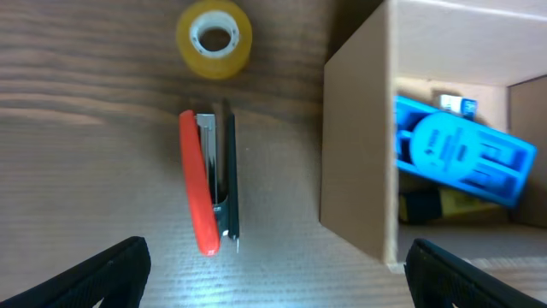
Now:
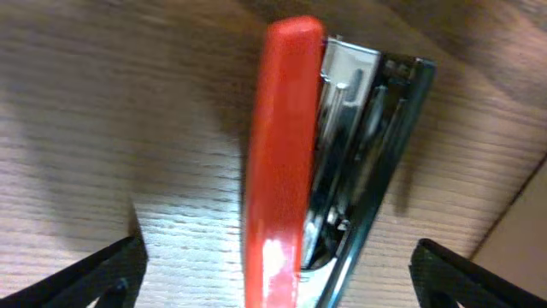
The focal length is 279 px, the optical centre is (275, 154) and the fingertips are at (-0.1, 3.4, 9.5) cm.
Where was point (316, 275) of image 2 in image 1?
[221, 205]
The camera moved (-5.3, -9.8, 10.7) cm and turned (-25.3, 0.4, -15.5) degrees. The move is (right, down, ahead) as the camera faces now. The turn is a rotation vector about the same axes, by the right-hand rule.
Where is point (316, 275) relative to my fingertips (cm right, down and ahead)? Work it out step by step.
Same point in image 1: (221, 205)
Lens distortion: small
With the camera's turn undone = (221, 205) rotated by (25.3, -0.4, 15.5) degrees = (222, 64)
Parallax in y = 64 − 275 = -211 px
Pixels from centre = 64 − 154 = -90 px
Depth = (focal length × move down − pixels from centre × move ahead) ÷ parallax = (279 × (-9.8) − (-90) × 10.7) ÷ (-211) = (-2734.2 − (-963)) ÷ (-211) = -1771.2 ÷ (-211) = 8.4 cm
Right of the camera = (x − centre x) × depth ÷ focal length = (316 − 275) × 8.4 ÷ 279 = 1.2 cm
Down from the camera = (y − centre y) × depth ÷ focal length = (275 − 154) × 8.4 ÷ 279 = 3.6 cm
From the fingertips = (right, down, depth) − fingertips = (1.2, 3.6, 8.4) − (-0.1, 3.4, 9.5) = (1.3, 0.2, -1.1) cm
If I closed now, would that point be between the fingertips? yes
